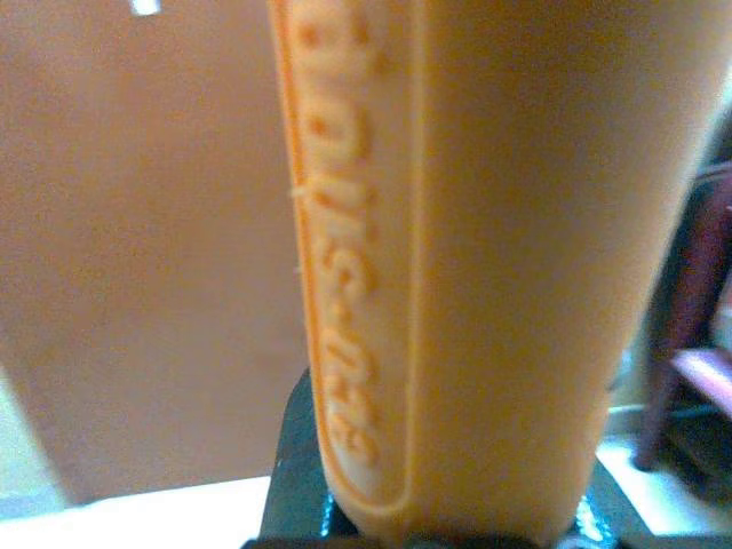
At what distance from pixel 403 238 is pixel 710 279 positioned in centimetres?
98.0

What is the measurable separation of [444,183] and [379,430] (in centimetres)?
3.6

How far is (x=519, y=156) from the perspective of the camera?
0.149 feet

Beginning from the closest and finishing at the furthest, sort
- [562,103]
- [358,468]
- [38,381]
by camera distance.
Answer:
[562,103], [358,468], [38,381]

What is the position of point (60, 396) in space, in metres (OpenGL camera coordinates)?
(-0.613, -0.247, -0.921)

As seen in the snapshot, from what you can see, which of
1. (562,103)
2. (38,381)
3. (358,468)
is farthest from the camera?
(38,381)

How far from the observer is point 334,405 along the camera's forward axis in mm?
68

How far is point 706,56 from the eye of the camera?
0.142ft

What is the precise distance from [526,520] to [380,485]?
0.068 feet

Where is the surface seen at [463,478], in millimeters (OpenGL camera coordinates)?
(13, -28, -62)

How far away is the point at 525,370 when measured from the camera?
55 millimetres

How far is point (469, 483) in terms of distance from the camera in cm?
6.2

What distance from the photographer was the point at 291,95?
5.5 cm

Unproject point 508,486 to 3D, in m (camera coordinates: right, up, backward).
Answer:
(0.018, -0.029, -0.062)

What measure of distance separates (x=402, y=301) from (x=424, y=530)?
0.036 meters

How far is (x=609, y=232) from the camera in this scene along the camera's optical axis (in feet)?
0.159

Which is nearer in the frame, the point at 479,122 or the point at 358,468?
the point at 479,122

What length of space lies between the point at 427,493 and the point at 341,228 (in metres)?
0.039

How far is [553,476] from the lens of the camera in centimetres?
6.2

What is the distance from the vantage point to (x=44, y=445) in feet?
3.160

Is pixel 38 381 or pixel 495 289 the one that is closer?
pixel 495 289
